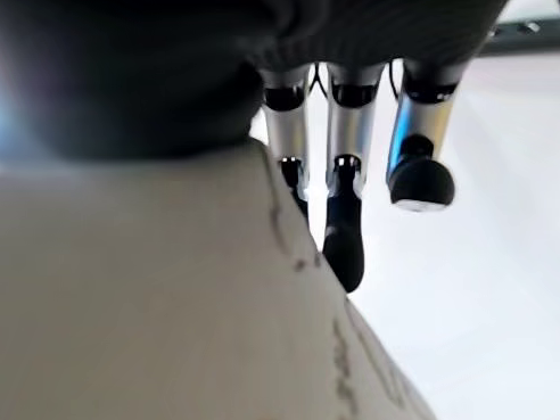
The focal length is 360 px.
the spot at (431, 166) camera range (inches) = 5
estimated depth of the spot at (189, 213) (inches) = 2
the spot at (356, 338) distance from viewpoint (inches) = 3
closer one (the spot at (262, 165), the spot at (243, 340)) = spot at (243, 340)
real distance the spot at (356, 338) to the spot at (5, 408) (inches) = 2
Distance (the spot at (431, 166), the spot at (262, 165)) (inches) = 3
